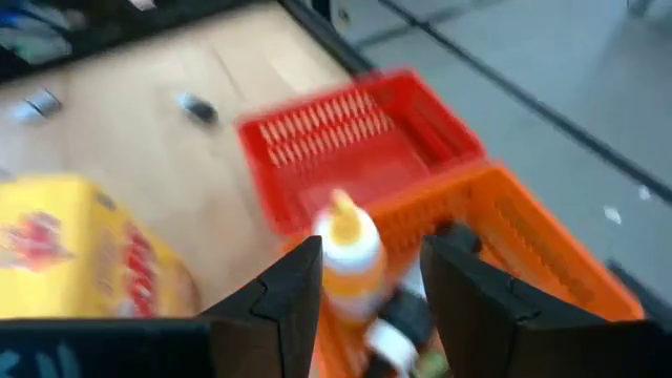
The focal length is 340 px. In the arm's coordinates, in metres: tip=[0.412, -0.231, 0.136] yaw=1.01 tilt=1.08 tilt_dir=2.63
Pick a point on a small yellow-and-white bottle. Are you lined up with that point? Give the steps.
Small yellow-and-white bottle: at (347, 252)
Spot straight below the gripper: (372, 345)
Gap right in the picture ≈ -0.009 m
Gap up in the picture ≈ 0.017 m
Picture right, in the arm's axes = (cos(yaw), sin(yaw)) = (cos(1.01), sin(1.01)) = (0.532, 0.847)
Picture up, in the arm's axes = (-sin(yaw), cos(yaw)) = (-0.847, 0.532)
Move = gap right · picture right + gap up · picture up = -0.009 · (0.532, 0.847) + 0.017 · (-0.847, 0.532) = (-0.019, 0.001) m
Goal = tip + move = (0.412, -0.231) + (-0.019, 0.001) = (0.393, -0.230) m
Length of the move = √((-0.019)² + 0.001²) = 0.019 m
Lined up (within 0.02 m)? 0.019 < 0.02, so yes
